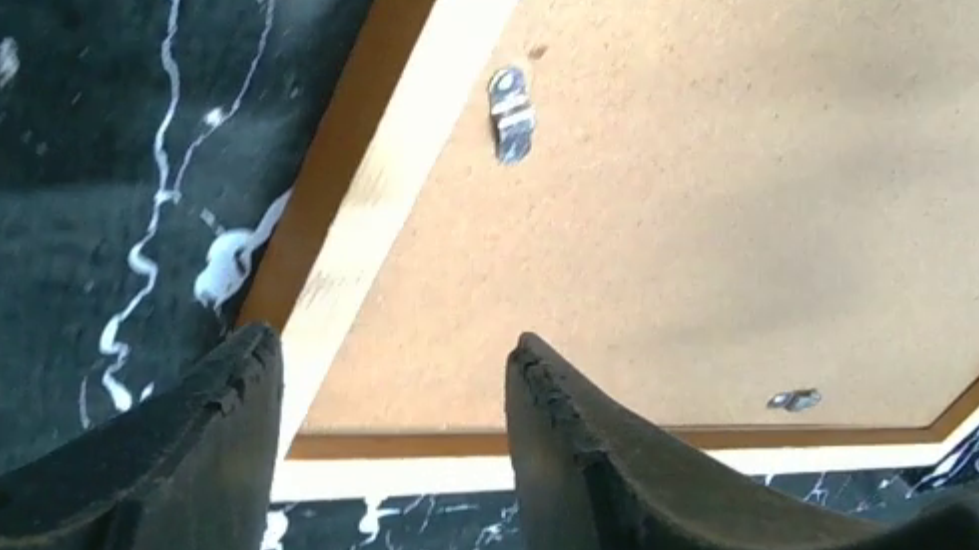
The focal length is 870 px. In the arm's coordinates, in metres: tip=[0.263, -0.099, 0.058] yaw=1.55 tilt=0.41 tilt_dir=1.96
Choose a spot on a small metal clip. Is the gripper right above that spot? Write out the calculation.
Small metal clip: at (510, 101)
Spot straight below the gripper: (340, 242)
Error right in the picture ≈ 0.040 m
Error up in the picture ≈ 0.018 m
Picture right, in the arm's axes = (cos(yaw), sin(yaw)) = (cos(1.55), sin(1.55)) = (0.021, 1.000)
Picture up, in the arm's axes = (-sin(yaw), cos(yaw)) = (-1.000, 0.021)
Move = error right * picture right + error up * picture up = 0.040 * (0.021, 1.000) + 0.018 * (-1.000, 0.021) = (-0.017, 0.040) m
Goal = tip + move = (0.263, -0.099) + (-0.017, 0.040) = (0.246, -0.059) m
Length of the move = sqrt((-0.017)^2 + 0.040^2) = 0.043 m
Lined up (within 0.02 m)? 0.043 >= 0.02, so no
